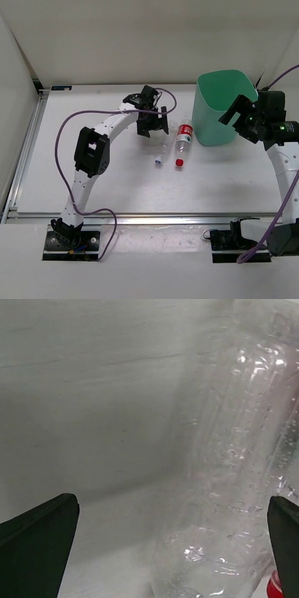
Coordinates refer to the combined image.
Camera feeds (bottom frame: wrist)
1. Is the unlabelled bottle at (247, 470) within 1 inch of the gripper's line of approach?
Nope.
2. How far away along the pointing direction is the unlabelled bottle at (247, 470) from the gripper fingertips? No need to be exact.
Around 2 inches forward.
